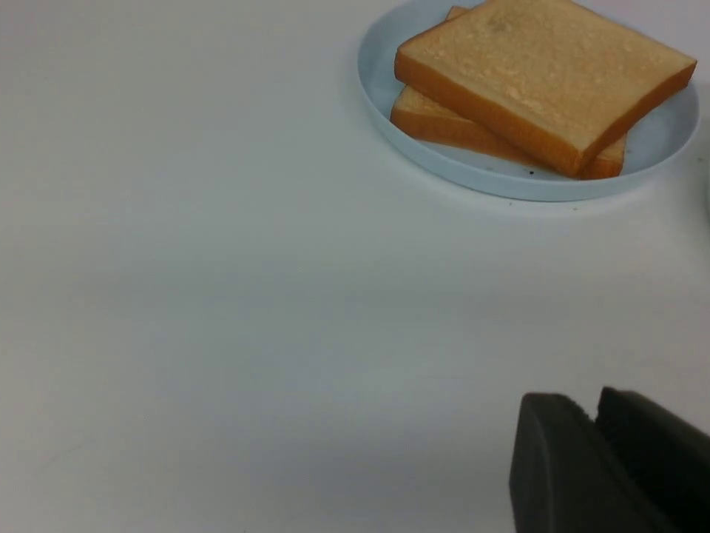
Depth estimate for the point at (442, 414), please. Around 24.6 cm.
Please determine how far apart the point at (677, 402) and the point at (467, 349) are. Around 8.0 cm.
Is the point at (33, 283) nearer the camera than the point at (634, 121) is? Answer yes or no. Yes.
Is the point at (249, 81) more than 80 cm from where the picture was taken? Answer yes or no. No.
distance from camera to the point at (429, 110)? Around 34.5 cm.
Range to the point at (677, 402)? Around 25.9 cm.
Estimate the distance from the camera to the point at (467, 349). Around 26.7 cm.
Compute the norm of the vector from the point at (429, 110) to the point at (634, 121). Around 10.2 cm.
